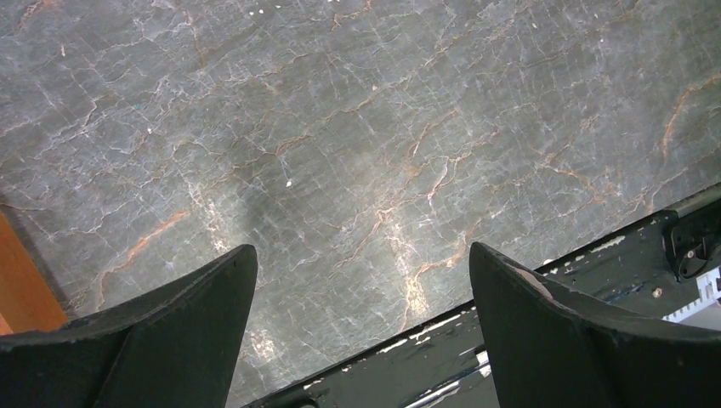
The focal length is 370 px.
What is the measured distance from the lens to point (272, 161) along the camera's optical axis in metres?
0.290

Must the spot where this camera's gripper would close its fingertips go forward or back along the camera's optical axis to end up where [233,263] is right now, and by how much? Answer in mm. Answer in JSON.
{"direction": "back", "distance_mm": 28}

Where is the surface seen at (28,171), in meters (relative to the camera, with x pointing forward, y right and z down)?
(0.249, -0.231, -0.023)

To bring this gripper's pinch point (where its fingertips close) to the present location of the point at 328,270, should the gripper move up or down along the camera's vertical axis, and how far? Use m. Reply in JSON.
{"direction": "down", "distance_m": 0.037}

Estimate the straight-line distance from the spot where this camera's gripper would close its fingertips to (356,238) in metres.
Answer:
0.165

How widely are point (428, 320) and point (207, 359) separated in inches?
10.44

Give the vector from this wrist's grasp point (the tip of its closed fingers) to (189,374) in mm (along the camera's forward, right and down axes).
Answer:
(-57, -43, 24)

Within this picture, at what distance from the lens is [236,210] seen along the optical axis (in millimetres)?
287

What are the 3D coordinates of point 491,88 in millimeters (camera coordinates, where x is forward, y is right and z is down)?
(334, 114, -106)

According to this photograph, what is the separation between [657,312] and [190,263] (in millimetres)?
485

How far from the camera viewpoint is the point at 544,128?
1.159 feet

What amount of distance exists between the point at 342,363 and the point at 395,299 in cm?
7.3

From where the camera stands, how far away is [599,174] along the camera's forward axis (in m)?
0.376

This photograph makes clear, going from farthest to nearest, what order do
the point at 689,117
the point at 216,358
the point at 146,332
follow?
the point at 689,117 > the point at 216,358 > the point at 146,332

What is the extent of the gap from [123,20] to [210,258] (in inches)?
7.10

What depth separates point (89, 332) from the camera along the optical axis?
0.214 feet

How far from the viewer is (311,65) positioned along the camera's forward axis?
0.956 ft

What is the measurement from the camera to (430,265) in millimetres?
335

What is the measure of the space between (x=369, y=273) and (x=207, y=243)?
13.4 centimetres

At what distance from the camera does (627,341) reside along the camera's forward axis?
59 mm

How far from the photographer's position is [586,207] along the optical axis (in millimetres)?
375

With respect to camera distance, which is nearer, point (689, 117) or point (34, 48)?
point (34, 48)

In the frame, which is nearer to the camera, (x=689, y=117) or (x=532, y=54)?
(x=532, y=54)

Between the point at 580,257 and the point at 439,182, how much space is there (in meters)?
0.181

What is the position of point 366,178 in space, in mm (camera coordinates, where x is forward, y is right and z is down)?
(311, 0, -23)

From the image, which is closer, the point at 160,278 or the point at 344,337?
the point at 160,278

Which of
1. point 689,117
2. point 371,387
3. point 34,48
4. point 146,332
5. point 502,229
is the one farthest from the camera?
point 689,117
